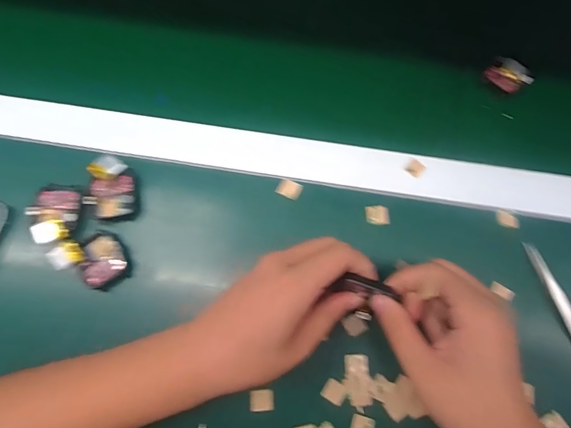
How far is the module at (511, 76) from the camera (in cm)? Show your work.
Opposite edges: (495, 60), (528, 85)
True size ≈ 4.1 cm
Apparent size = √((528 − 495)² + (85 − 60)²) = 41 px
Focal length ≈ 390 px
Depth = focal length × true size ÷ apparent size = 390 × 4.1 ÷ 41 = 39.0 cm
